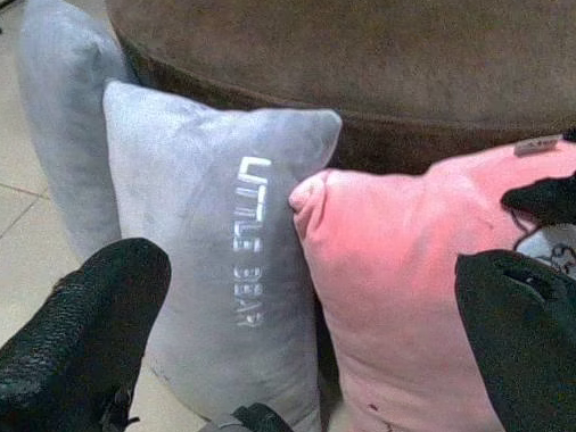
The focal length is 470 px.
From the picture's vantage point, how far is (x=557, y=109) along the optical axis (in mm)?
362

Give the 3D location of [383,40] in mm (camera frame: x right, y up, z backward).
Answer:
(79, 147, -396)

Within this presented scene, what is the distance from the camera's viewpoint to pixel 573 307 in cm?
7.3

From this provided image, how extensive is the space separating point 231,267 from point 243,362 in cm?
11.3

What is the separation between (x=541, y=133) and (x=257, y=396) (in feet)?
1.162

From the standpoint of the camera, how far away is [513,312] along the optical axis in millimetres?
81

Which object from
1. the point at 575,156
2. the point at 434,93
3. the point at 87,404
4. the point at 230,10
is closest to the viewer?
the point at 87,404

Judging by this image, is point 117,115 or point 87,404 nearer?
point 87,404

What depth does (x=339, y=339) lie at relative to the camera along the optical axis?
0.420m

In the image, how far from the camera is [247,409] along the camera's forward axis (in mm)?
300

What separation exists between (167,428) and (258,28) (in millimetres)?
486

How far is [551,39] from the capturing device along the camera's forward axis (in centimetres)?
37.2

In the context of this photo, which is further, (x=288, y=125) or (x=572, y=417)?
(x=288, y=125)

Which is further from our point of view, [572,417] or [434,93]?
[434,93]

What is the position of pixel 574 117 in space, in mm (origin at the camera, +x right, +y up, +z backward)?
(216, 74, -361)

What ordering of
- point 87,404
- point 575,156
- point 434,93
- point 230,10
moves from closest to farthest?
point 87,404
point 575,156
point 434,93
point 230,10

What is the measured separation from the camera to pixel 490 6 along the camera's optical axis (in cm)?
39.4

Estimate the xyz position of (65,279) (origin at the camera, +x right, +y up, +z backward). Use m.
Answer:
(-0.036, -0.010, -0.074)

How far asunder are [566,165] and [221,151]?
0.241 metres

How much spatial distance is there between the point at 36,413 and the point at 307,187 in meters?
0.304

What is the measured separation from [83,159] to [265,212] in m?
0.283

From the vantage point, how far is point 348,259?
0.348 metres

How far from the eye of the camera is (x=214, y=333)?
0.434 meters
